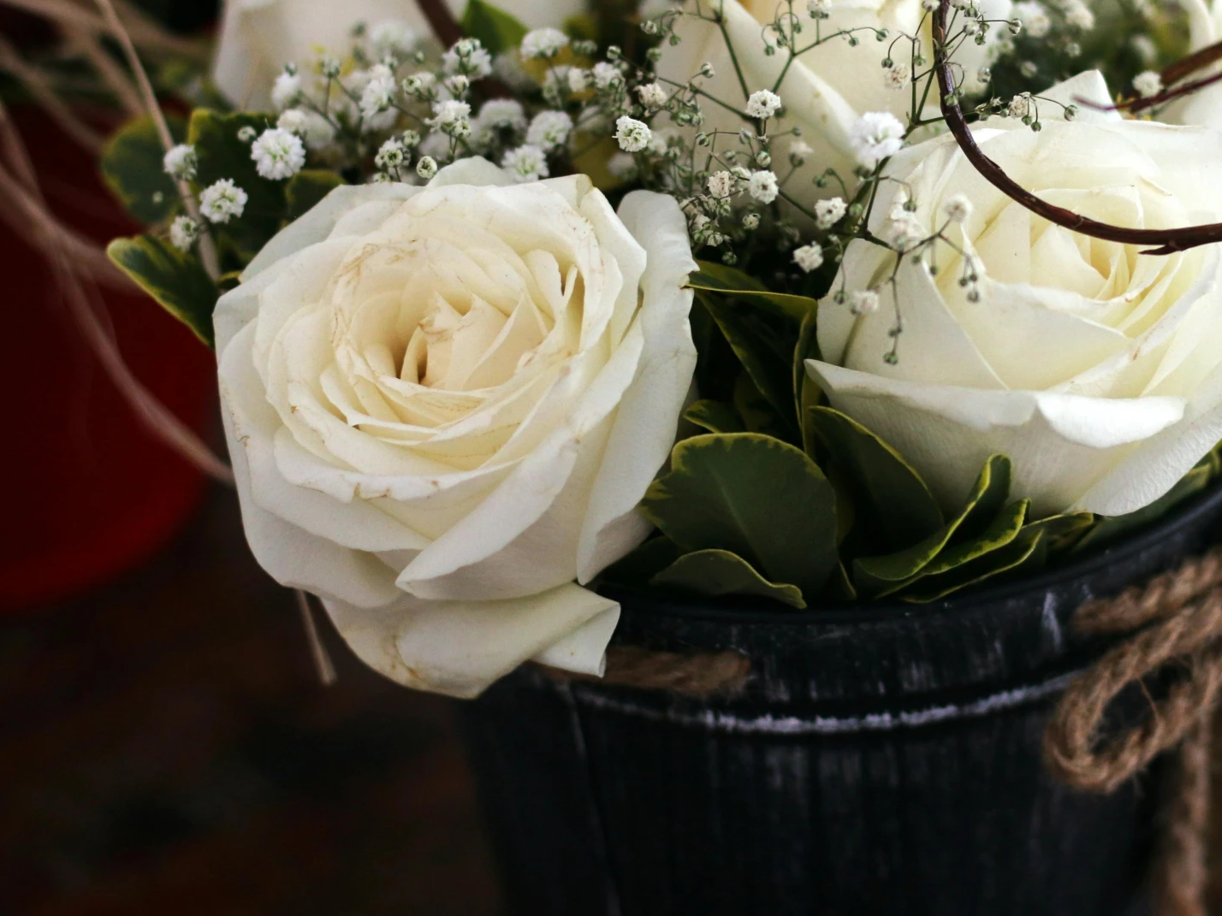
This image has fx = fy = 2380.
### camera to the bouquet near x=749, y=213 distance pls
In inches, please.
About 15.2 inches.

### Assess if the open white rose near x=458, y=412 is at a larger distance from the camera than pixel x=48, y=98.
No.

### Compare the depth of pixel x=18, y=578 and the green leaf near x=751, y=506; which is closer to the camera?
The green leaf near x=751, y=506.

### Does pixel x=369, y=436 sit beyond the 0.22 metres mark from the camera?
Yes.

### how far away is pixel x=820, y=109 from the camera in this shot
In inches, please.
About 15.5 inches.

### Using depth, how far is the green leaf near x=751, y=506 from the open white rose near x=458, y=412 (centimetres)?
About 4.8 centimetres.

